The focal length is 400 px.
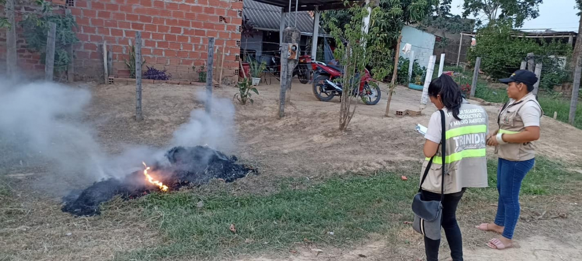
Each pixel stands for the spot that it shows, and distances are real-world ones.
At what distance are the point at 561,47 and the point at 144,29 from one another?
1738cm

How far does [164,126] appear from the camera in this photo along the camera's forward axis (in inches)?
303

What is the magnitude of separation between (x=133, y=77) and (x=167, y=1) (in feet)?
7.12

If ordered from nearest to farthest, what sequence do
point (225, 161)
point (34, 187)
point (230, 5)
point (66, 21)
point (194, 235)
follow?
point (194, 235) < point (34, 187) < point (225, 161) < point (66, 21) < point (230, 5)

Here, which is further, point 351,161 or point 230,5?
point 230,5

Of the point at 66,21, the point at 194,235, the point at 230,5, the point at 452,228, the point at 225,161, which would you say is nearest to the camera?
the point at 452,228

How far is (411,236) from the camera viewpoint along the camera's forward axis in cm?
390

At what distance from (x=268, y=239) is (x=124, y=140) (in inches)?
167

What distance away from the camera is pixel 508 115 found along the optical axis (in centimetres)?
354

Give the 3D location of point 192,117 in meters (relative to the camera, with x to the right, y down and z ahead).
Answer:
(-1.99, -0.26, 8.17)

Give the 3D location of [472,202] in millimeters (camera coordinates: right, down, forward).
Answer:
(2206, 878, 4895)

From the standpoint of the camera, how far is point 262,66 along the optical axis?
11.1 meters

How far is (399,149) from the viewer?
6.99 m

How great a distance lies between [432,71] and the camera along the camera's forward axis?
8906 millimetres

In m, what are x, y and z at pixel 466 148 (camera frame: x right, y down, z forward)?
(1.24, 0.13, 2.84)

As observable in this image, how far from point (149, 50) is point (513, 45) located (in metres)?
15.6

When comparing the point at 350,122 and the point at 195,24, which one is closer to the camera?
the point at 350,122

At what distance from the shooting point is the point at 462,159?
284 cm

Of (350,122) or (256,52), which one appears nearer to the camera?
(350,122)

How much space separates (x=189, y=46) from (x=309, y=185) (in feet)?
23.7

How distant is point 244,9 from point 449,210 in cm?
1680

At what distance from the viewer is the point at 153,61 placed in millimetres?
10750

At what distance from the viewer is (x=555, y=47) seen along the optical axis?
17.6m
